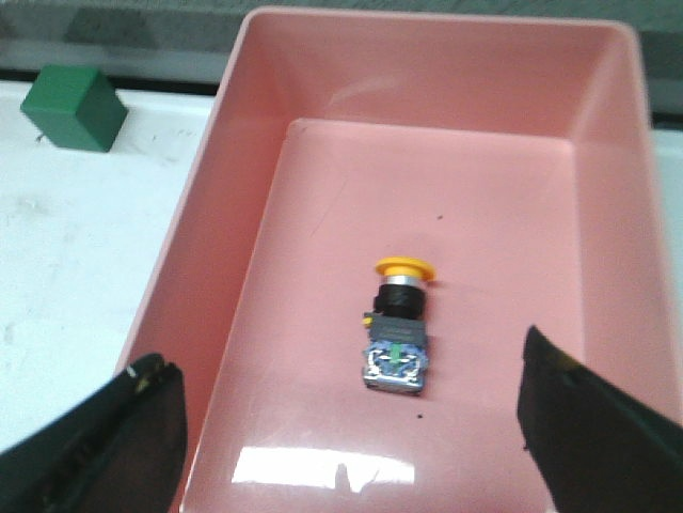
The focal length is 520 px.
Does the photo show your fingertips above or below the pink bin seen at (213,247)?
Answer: below
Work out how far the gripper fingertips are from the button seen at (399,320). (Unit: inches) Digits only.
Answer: 7.5
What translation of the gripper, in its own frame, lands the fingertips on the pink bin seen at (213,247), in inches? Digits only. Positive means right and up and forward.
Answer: -3.1, -1.6, 7.5
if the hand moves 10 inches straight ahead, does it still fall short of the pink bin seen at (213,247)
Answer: no
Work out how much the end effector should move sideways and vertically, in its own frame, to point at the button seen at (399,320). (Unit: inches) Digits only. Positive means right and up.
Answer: 1.2, -3.0
